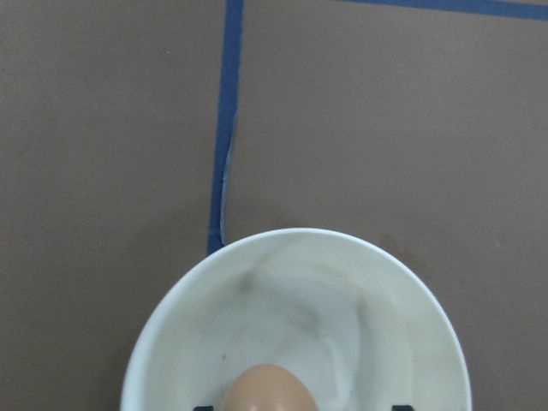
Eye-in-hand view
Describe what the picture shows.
A pale bowl holding a rounded brownish object sits on a dark grey-brown surface marked with blue strips.
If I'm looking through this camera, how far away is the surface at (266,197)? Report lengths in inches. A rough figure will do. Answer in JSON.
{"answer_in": 8}
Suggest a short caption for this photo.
Looking down into a pale bowl
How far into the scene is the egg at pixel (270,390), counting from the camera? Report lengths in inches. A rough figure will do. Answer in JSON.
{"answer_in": 6}
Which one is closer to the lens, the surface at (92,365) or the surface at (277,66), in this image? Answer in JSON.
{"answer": "surface at (92,365)"}
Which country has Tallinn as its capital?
Estonia
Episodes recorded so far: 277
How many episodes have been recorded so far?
277 episodes
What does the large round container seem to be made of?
It seems to be made of smooth plastic or glazed ceramic.
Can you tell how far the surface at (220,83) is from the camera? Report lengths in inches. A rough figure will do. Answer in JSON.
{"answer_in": 8}
